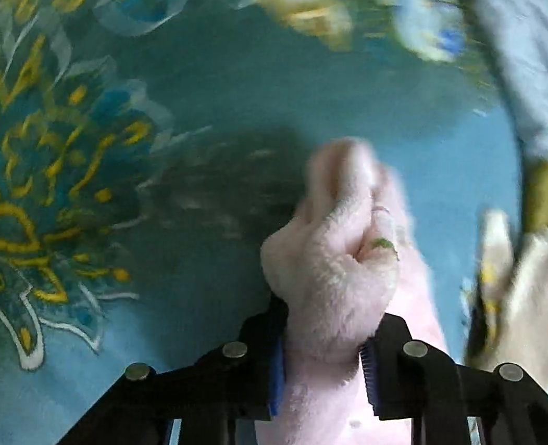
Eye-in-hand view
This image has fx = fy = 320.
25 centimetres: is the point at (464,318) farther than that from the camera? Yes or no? Yes.
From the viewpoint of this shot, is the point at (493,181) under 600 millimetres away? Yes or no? Yes.
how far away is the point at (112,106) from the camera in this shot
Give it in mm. 161 millimetres.
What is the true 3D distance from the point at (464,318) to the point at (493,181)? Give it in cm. 22.3 centimetres.
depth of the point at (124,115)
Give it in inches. 6.5 inches.
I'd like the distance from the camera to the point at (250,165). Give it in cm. 21.1 centimetres.
